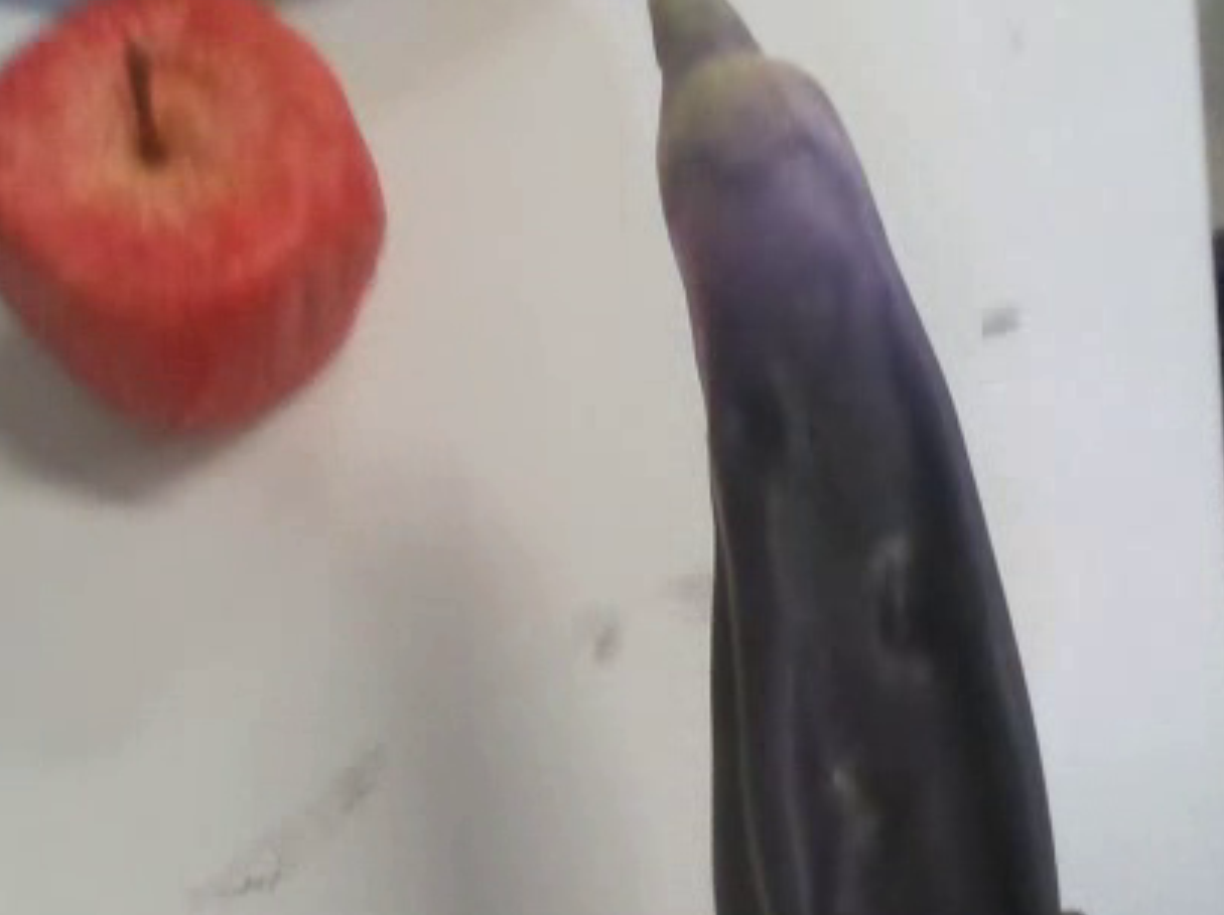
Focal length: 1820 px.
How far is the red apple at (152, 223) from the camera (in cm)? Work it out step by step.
True span ≈ 6.8 cm
Edge pixels: (22, 321), (339, 84)
Apparent span = √((339 - 22)² + (321 - 84)²) = 396 px
Depth = focal length × true span / apparent span = 1820 × 6.8 / 396 = 31.3 cm
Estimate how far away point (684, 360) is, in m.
0.37
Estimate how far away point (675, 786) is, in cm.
35.1
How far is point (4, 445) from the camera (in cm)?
35.6
